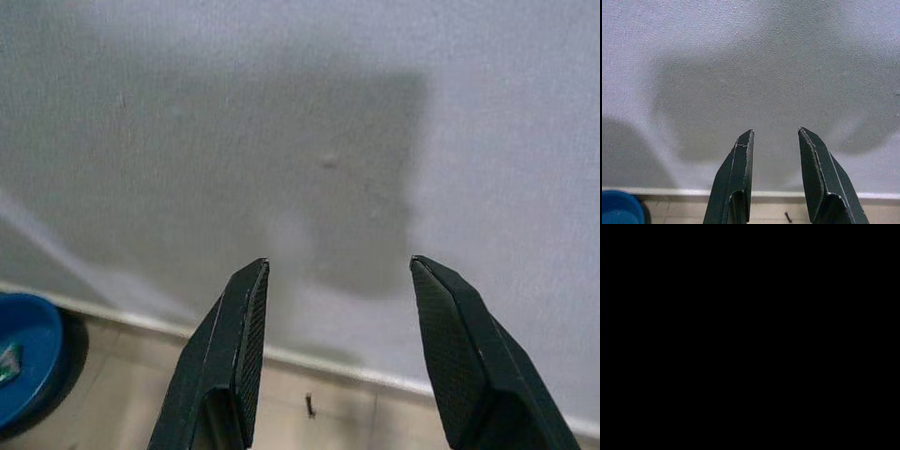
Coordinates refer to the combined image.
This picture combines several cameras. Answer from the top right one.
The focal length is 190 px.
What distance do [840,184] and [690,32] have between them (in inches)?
8.82

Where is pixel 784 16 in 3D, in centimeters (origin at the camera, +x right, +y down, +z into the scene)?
(3.5, -10.4, 20.7)

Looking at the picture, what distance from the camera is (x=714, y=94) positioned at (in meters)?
0.302

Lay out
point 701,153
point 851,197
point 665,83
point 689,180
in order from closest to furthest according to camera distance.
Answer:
point 851,197 < point 665,83 < point 701,153 < point 689,180

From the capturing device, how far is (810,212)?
0.267ft

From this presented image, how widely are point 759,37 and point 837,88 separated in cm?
14.3

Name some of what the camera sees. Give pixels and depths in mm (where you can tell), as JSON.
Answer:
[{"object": "beige floor", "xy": [685, 213]}, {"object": "rough white plaster wall", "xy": [751, 56], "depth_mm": 246}]

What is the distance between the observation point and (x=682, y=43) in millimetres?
235

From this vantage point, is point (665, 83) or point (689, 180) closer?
point (665, 83)

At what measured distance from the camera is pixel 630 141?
423 mm

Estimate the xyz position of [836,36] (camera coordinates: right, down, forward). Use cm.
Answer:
(9.9, -8.8, 22.3)

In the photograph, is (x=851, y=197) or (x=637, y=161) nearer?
(x=851, y=197)

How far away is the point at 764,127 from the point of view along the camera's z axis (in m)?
0.364

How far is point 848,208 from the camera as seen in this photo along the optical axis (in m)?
0.063

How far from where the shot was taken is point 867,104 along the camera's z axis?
1.017ft

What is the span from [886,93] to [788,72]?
15.9 cm

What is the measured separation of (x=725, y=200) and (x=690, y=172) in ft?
1.712

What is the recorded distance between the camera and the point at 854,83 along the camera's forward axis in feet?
0.901
